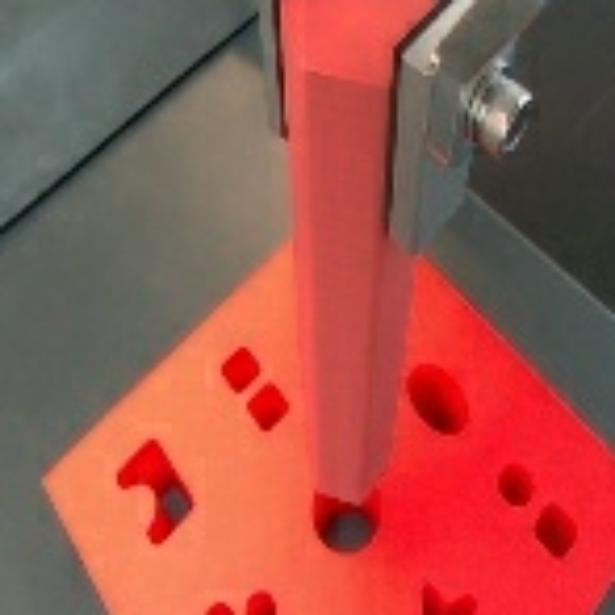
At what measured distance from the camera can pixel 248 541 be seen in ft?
1.083

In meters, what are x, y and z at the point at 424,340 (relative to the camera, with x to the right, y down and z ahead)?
(0.067, 0.014, 0.370)

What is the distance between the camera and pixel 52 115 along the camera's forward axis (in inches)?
19.72

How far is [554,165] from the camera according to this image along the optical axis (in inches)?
16.23

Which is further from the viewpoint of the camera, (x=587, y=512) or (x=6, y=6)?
(x=6, y=6)

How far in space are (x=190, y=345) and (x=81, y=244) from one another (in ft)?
0.486

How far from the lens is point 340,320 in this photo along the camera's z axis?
0.167 metres

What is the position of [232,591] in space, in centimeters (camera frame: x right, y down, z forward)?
(-3.6, 10.4, 32.0)

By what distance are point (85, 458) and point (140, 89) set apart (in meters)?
0.259

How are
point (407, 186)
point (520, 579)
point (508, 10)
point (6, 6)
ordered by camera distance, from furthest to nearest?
point (6, 6)
point (520, 579)
point (407, 186)
point (508, 10)

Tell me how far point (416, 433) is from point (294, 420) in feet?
0.214

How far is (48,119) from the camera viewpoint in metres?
0.500

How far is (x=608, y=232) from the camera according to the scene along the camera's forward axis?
402 millimetres

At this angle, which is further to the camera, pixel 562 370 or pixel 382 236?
pixel 562 370

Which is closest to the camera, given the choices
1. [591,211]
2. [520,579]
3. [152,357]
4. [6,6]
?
[520,579]

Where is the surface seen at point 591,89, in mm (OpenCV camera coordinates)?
(165, -94, 369)

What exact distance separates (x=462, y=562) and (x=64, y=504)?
20.5cm

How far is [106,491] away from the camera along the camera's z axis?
347 millimetres

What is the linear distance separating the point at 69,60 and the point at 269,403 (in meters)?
0.281

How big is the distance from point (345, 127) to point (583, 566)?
25.4 centimetres

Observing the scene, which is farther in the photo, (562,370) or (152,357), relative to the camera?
(152,357)

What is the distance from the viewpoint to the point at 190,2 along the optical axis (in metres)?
0.545

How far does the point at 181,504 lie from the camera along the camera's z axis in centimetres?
37.3
